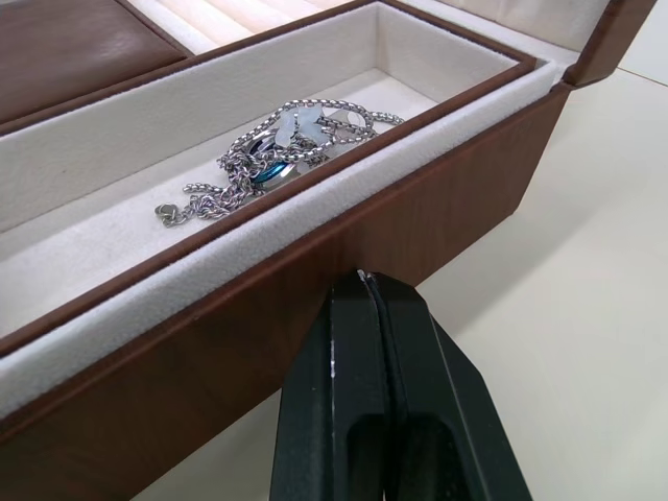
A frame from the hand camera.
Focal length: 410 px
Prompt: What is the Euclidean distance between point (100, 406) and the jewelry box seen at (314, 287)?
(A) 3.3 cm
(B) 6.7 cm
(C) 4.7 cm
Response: C

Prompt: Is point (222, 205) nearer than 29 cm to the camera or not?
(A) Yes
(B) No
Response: A

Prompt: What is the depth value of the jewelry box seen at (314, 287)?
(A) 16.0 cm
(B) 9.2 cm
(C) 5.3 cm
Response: B

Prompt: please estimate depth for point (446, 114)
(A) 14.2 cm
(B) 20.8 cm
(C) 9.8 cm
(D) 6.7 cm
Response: C

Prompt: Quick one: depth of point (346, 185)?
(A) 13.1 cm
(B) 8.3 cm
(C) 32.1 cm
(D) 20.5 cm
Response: B

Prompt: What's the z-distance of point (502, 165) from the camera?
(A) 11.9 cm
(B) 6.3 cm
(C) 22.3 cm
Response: A

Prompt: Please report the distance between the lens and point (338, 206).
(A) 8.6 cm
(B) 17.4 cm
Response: A

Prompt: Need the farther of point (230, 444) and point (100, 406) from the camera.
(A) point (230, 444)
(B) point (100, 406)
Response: A

